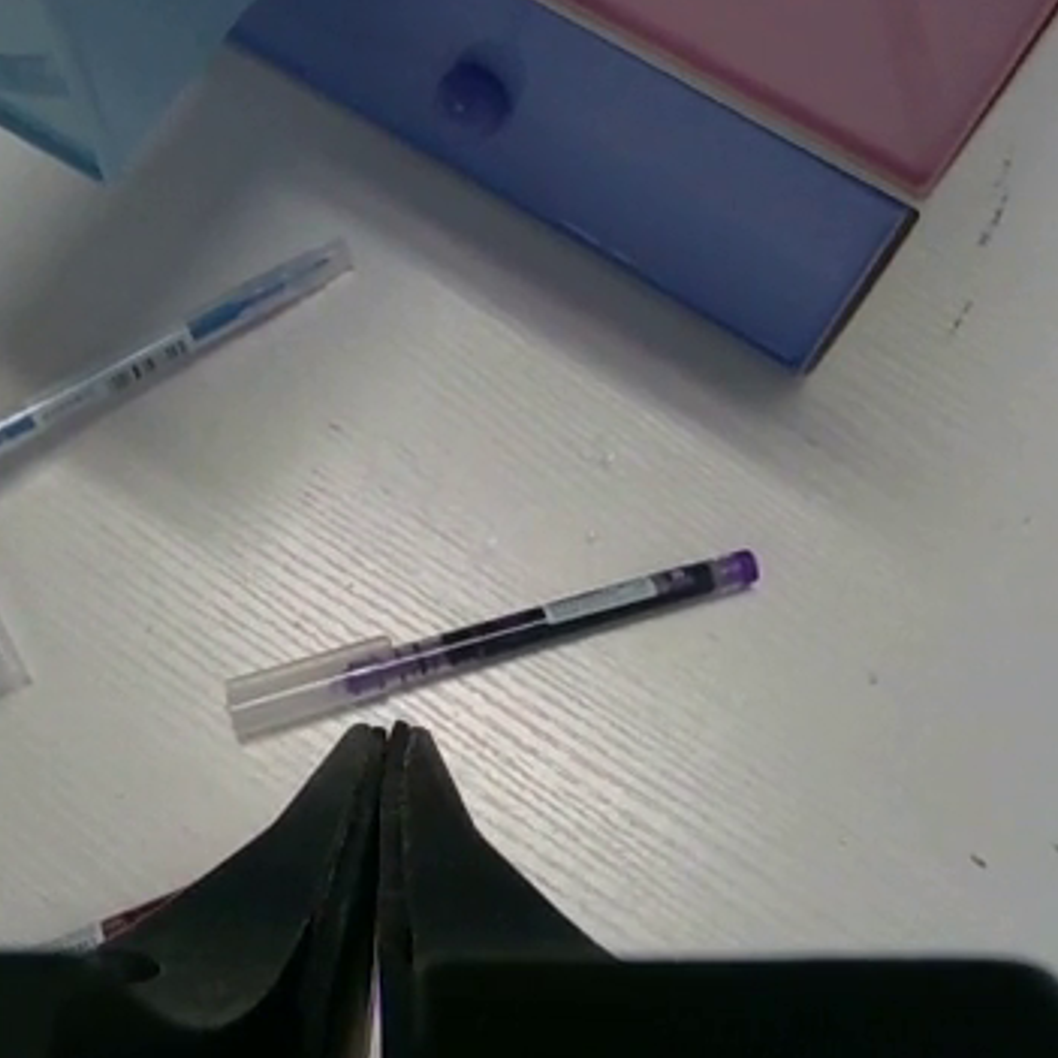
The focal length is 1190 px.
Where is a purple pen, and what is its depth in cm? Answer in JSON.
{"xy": [498, 631], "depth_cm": 30.1}
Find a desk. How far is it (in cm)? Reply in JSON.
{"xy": [1041, 580], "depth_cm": 31.6}
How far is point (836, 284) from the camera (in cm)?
29.1
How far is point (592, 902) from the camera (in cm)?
28.8
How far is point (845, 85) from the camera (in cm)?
24.2
